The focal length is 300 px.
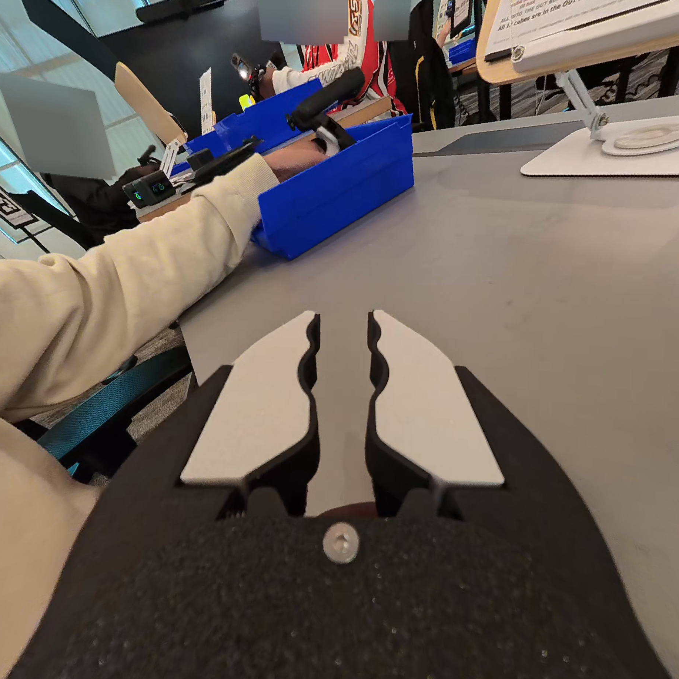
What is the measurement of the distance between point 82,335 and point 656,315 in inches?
20.61

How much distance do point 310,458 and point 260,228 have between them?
45.9cm

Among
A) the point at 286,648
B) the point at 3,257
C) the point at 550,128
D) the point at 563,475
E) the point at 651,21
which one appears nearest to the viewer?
the point at 286,648

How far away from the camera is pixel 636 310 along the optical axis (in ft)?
0.639

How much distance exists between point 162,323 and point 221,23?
4.203 meters

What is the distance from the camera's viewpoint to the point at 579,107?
0.362m

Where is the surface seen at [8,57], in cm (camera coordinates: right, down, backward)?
(-356.7, -304.9, -326.3)

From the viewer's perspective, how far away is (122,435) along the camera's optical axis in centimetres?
43.7

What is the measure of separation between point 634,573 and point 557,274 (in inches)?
8.15

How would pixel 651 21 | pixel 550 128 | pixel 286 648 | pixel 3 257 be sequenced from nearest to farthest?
pixel 286 648, pixel 651 21, pixel 550 128, pixel 3 257

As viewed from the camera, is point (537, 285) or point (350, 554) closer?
point (350, 554)

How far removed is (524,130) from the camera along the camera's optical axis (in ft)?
1.754

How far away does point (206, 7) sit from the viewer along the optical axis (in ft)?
9.532

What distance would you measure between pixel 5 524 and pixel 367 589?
1.033 ft

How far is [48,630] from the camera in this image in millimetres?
45

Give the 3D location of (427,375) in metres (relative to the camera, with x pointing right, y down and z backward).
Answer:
(0.027, 0.011, -0.090)

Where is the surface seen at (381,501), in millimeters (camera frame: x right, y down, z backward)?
(23, 89, -164)

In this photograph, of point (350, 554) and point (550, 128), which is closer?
point (350, 554)

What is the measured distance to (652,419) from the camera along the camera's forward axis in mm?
148

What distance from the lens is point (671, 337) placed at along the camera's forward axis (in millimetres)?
173

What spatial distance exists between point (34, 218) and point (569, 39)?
3195 millimetres

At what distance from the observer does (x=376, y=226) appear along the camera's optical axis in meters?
0.444
